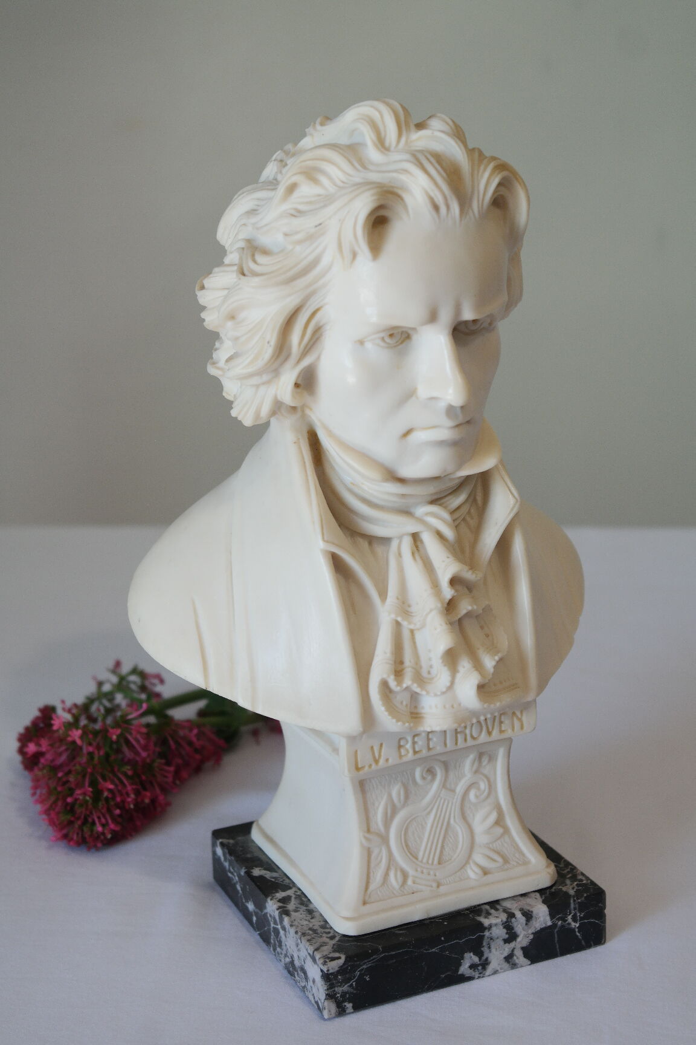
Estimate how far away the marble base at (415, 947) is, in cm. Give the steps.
Opposite edges: (216, 884), (606, 902)
Physical size ≈ 14.2 cm
Size in the image = √((606 - 216)² + (902 - 884)²) = 390 px
Focal length ≈ 2000 px
Depth = focal length · physical size / size in the image = 2000 · 14.2 / 390 = 72.8 cm
